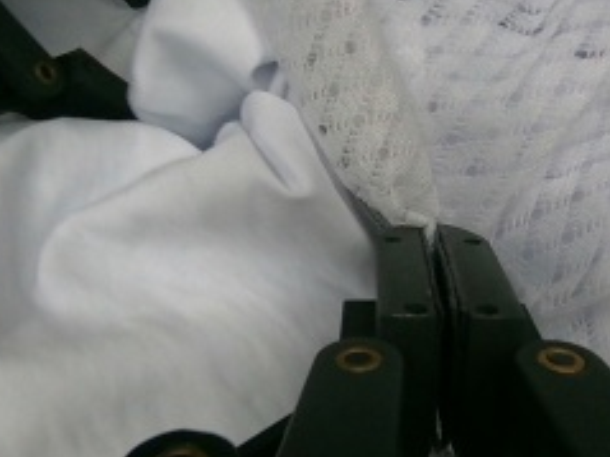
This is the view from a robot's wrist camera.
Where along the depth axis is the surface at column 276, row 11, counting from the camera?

I'd say 6.7 in.

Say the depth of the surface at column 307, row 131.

Maybe 6.6 in.

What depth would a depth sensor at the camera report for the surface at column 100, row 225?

Looks like 6.9 in.

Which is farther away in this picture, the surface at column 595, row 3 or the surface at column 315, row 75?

That's the surface at column 595, row 3.

